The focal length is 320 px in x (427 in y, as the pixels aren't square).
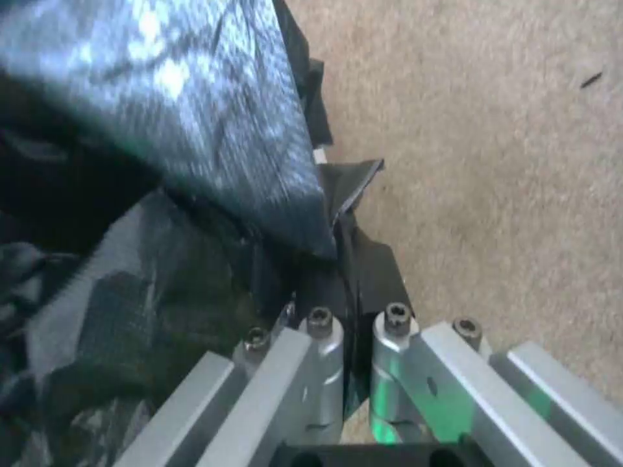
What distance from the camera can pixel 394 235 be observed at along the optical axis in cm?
35.4

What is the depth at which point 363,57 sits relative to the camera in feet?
1.38
